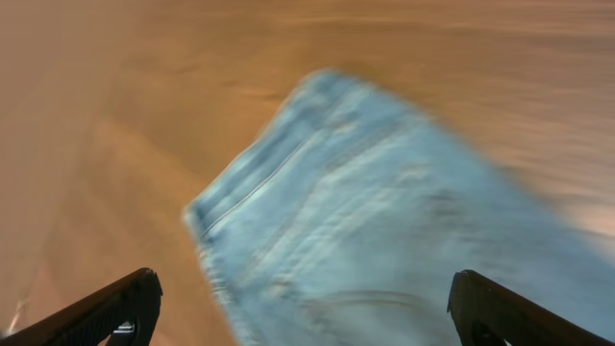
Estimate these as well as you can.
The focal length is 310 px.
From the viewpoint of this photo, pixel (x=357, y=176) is 0.235 meters away.
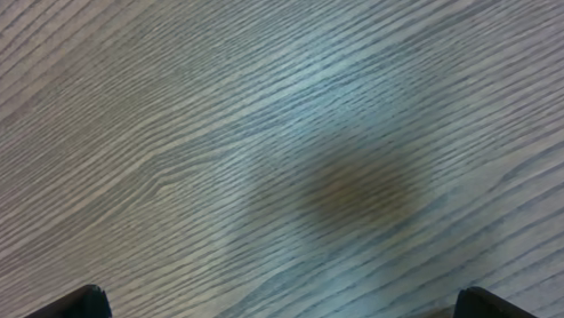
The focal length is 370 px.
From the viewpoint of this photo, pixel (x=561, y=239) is 0.200 meters away.
